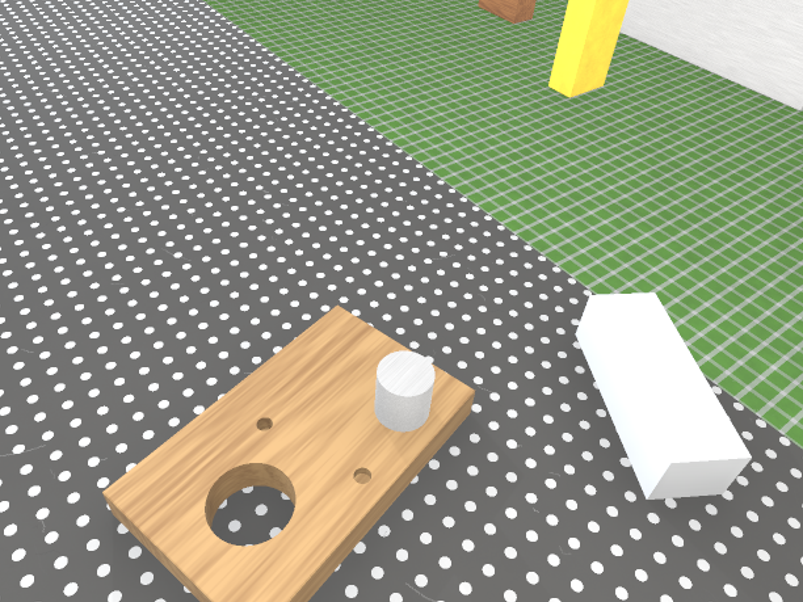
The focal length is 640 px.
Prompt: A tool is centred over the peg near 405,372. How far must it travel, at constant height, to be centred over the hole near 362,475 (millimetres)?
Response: 37

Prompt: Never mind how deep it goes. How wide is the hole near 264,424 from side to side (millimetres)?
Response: 7

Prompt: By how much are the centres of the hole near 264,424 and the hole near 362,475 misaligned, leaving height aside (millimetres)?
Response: 48

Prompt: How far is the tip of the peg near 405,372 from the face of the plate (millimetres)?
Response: 25

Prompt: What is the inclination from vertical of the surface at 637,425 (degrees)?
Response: 0

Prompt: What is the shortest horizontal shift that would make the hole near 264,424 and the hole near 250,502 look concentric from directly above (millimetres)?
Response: 36

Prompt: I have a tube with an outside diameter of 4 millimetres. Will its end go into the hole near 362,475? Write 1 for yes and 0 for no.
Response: 1

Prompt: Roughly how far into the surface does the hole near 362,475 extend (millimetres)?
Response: 4

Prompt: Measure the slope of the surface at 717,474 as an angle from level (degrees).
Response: 90

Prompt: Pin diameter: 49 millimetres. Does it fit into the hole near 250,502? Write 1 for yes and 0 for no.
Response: 0

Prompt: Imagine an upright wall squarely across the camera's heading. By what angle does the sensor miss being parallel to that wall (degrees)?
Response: 44

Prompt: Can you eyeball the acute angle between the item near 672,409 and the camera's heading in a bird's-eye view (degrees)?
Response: 11

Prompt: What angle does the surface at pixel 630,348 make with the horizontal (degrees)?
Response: 0

